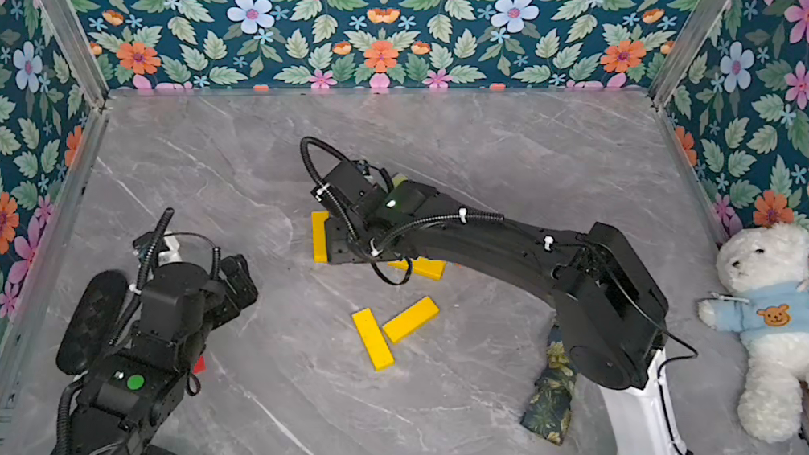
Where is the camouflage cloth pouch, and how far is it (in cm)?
(547, 411), 80.5 cm
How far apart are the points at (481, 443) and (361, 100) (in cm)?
66.9
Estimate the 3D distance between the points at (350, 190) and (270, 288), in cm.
32.2
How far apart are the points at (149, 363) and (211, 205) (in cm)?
46.3
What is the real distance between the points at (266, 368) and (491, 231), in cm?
46.3
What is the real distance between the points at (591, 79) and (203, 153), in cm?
81.8
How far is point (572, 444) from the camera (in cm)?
80.6
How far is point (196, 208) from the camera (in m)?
1.054
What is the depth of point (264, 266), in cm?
98.3
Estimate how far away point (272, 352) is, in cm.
89.4
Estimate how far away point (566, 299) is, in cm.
50.0
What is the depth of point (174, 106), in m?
1.211
